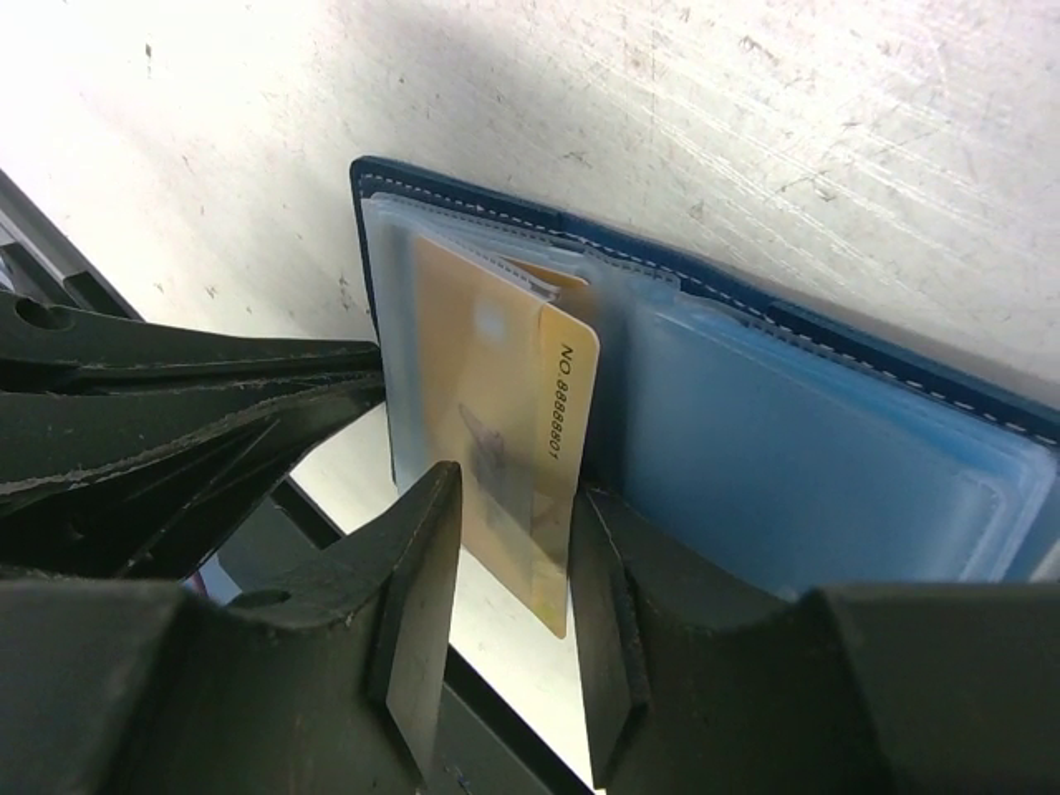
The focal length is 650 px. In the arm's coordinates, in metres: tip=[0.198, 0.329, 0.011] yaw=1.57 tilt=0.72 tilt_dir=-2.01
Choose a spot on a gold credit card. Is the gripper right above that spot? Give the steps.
Gold credit card: at (505, 360)
Where the gripper would land: (513, 477)
Offset right in the image ≈ 0.001 m
Offset up in the image ≈ 0.033 m
Image right, in the arm's axes = (cos(yaw), sin(yaw)) = (cos(1.57), sin(1.57)) = (0.001, 1.000)
Image up, in the arm's axes = (-sin(yaw), cos(yaw)) = (-1.000, 0.001)
Move = offset right * image right + offset up * image up = 0.001 * (0.001, 1.000) + 0.033 * (-1.000, 0.001) = (-0.033, 0.001) m
Goal = tip + move = (0.198, 0.329) + (-0.033, 0.001) = (0.165, 0.330) m
Length of the move = sqrt((-0.033)^2 + 0.001^2) = 0.033 m
Lined up (within 0.02 m)? 0.033 >= 0.02, so no
